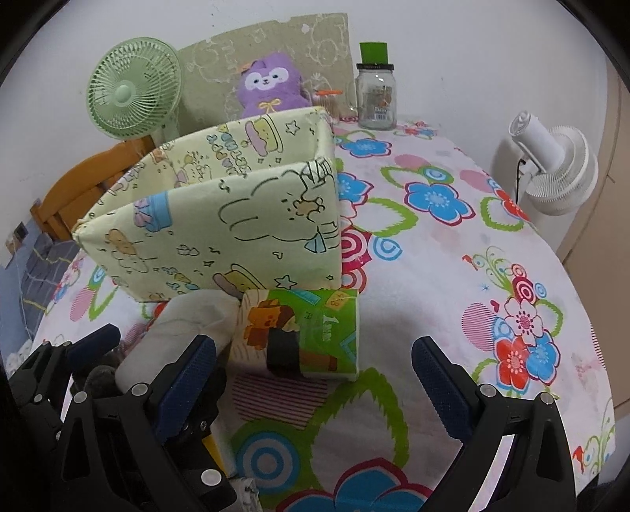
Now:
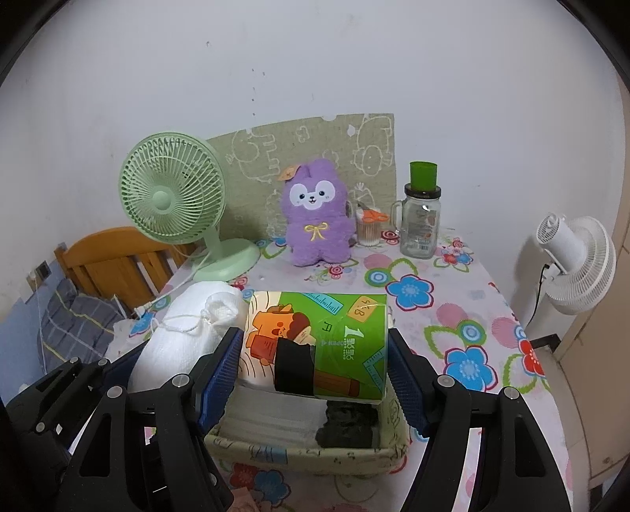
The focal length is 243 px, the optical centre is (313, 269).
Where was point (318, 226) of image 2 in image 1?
[271, 102]
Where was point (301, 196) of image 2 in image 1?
[256, 81]
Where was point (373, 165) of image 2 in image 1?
[328, 56]
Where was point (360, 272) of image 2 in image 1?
hidden
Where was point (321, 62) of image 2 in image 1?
out of view
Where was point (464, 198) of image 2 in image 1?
[426, 89]
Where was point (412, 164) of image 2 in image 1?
[361, 44]
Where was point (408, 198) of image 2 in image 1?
[360, 72]
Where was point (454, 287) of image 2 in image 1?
[414, 146]
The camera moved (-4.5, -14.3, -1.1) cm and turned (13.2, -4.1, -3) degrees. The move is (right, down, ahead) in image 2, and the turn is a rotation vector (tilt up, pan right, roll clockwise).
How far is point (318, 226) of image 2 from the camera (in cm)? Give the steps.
Match in image 1: (271, 102)
Lens distortion: too large to triangulate
Estimated depth ≈ 45.3 cm
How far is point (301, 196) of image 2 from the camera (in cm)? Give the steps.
Match in image 1: (256, 81)
Lens distortion: too large to triangulate
Estimated depth ≈ 46.1 cm
